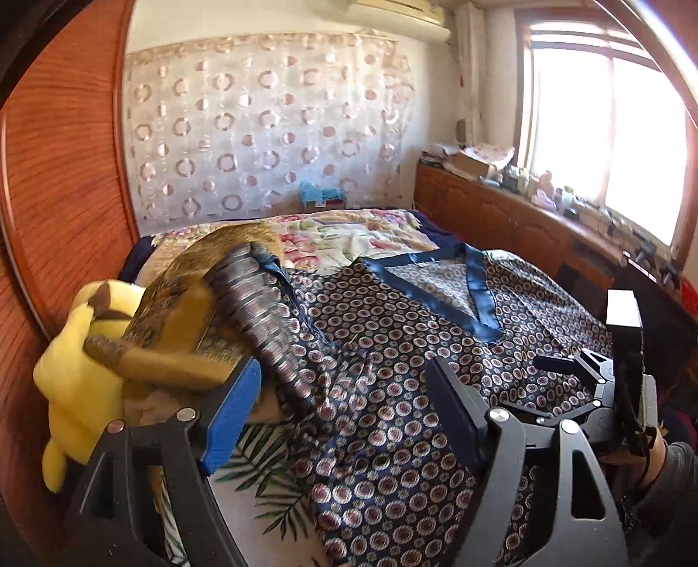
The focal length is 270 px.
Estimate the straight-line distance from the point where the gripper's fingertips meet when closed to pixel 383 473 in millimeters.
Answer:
116

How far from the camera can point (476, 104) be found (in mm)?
1564

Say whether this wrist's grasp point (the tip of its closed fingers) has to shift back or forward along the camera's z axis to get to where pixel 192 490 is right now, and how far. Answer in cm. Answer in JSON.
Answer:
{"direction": "back", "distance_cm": 8.7}

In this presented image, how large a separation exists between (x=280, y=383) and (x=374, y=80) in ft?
7.209

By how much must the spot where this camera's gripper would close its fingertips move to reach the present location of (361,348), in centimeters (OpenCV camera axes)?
(2.0, 2.4, 16.2)

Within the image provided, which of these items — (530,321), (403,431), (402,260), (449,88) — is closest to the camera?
(403,431)

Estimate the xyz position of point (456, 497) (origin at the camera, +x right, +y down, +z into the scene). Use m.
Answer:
(0.088, 0.158, 0.152)

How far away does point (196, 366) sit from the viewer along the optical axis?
0.603ft

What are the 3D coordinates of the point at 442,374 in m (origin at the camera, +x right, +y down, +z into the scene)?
(0.037, 0.030, 0.095)

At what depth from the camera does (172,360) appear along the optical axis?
180 millimetres

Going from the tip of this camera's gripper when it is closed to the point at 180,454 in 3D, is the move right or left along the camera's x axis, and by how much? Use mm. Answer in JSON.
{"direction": "left", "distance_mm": 44}

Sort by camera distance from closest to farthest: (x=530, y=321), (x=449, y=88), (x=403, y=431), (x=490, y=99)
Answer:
(x=403, y=431) → (x=530, y=321) → (x=490, y=99) → (x=449, y=88)

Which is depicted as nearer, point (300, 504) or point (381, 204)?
point (300, 504)

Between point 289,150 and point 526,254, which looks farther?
point 289,150

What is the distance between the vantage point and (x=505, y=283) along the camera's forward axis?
429mm

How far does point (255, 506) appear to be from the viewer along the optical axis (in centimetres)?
15.8

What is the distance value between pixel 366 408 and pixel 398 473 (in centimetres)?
6.8

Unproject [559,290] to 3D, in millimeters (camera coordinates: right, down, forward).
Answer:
(425, -7, 407)

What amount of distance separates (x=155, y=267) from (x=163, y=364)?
838mm

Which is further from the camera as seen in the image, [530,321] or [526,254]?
[526,254]

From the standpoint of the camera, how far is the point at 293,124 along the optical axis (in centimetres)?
164.6

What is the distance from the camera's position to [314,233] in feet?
3.925

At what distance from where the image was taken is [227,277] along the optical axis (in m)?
0.249

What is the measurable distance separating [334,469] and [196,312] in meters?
0.196

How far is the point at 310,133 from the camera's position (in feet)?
5.649

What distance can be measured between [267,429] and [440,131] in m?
2.506

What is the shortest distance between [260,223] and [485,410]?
0.431 metres
